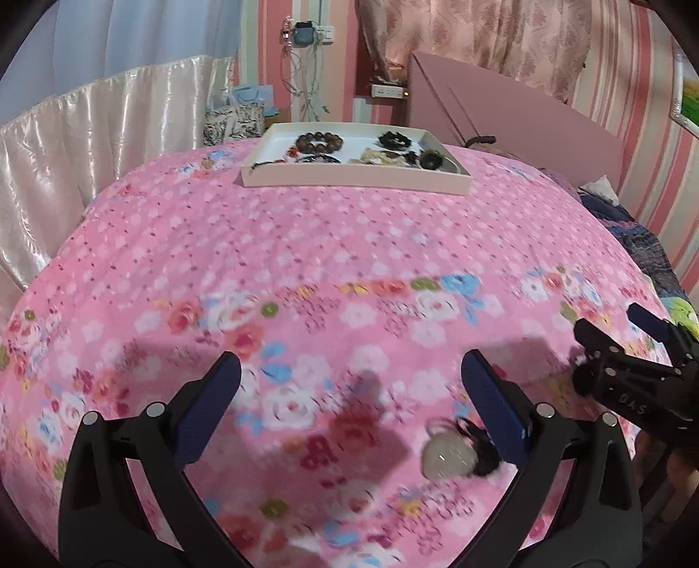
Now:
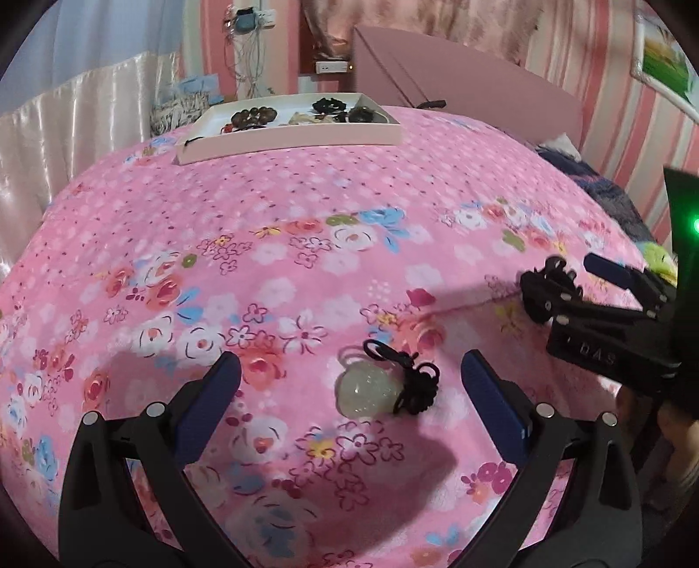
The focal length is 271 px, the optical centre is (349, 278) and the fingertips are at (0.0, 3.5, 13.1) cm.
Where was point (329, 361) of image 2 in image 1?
[417, 431]
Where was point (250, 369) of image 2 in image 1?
[346, 436]
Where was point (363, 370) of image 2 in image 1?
[446, 440]
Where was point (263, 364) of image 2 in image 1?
[358, 432]
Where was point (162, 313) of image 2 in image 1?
[243, 367]
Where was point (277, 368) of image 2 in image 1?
[372, 436]
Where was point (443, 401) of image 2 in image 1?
[504, 466]
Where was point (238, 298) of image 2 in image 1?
[330, 362]
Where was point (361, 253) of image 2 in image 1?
[446, 325]
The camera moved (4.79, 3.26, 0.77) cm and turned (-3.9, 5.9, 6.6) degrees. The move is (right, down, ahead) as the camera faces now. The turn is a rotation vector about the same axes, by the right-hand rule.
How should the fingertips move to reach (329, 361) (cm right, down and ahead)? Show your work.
Same point in image 1: (417, 431)
Lens distortion: too large to triangulate
Depth ~ 14.2 cm
Right of the camera ~ -1.1 cm
Down from the camera ~ 4.5 cm
From the fingertips = (right, down, depth) - fingertips = (-1.1, 4.5, 14.2) - (0.0, 3.5, 13.1) = (-1.1, 1.0, 1.1) cm
Between the fingers? maybe
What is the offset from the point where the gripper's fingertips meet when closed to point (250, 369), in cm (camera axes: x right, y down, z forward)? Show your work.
Same point in image 1: (346, 436)
Lens distortion: too large to triangulate
Depth ~ 13.6 cm
Right of the camera ~ -5.4 cm
Down from the camera ~ 5.0 cm
From the fingertips = (right, down, depth) - fingertips = (-5.4, 5.0, 13.6) - (0.0, 3.5, 13.1) = (-5.4, 1.5, 0.5) cm
Between the fingers? no
